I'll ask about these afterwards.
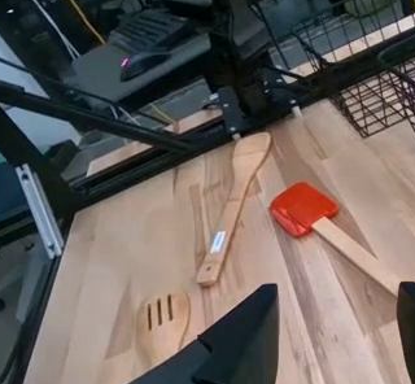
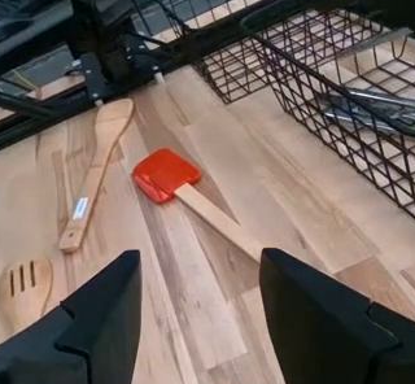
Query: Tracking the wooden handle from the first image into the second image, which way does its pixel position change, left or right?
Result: left
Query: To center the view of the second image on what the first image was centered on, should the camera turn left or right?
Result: left
